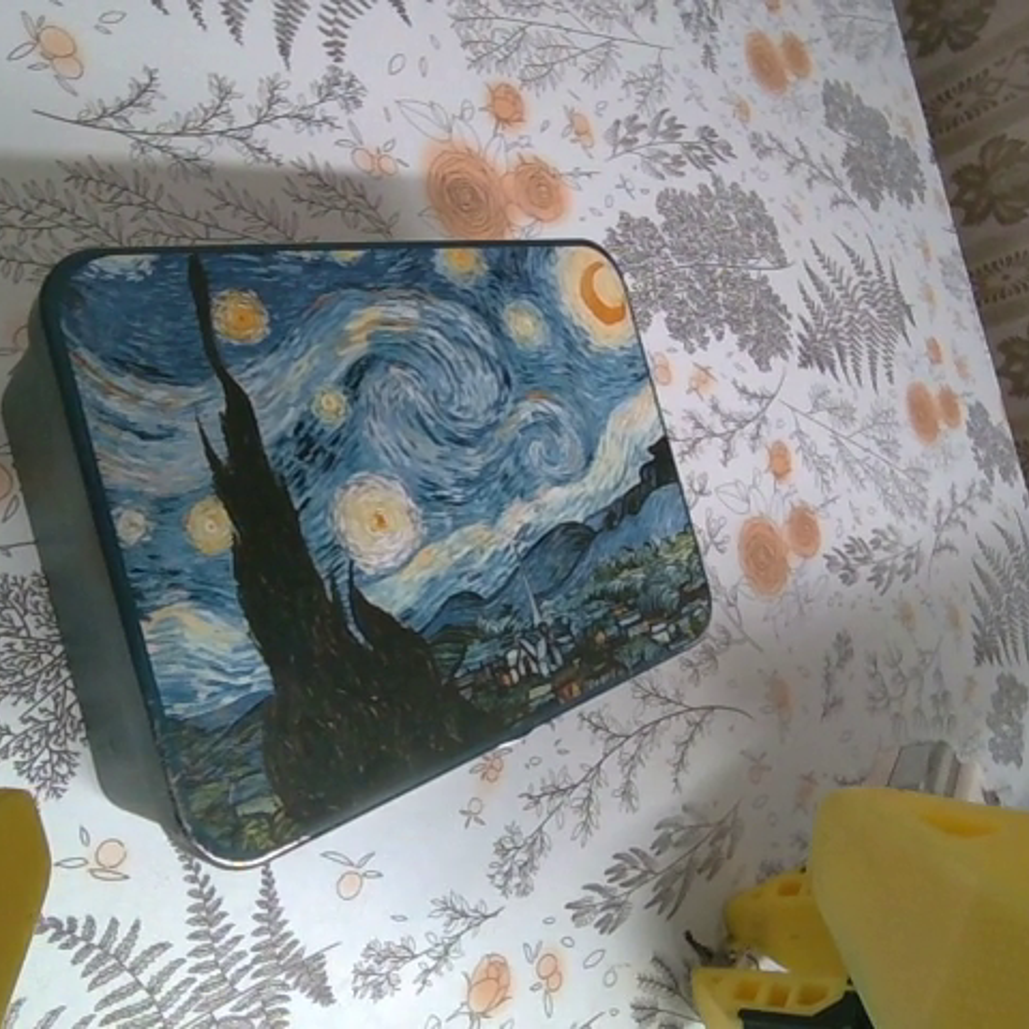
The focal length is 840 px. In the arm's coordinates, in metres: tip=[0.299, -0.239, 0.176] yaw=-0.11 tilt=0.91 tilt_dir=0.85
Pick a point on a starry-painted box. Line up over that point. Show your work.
Starry-painted box: at (356, 498)
Going straight down, the gripper lands at: (196, 786)
Offset right in the image: about 0.032 m
Offset up in the image: about 0.062 m
Image right, in the arm's axes = (cos(yaw), sin(yaw)) = (cos(-0.11), sin(-0.11)) = (0.994, -0.110)
Image up, in the arm's axes = (-sin(yaw), cos(yaw)) = (0.110, 0.994)
Move = offset right * image right + offset up * image up = 0.032 * (0.994, -0.110) + 0.062 * (0.110, 0.994) = (0.039, 0.058) m
Target = tip + move = (0.299, -0.239) + (0.039, 0.058) = (0.338, -0.181) m
Length of the move = sqrt(0.039^2 + 0.058^2) = 0.070 m
Lined up to begin with (within 0.02 m)? 0.070 >= 0.02, so no
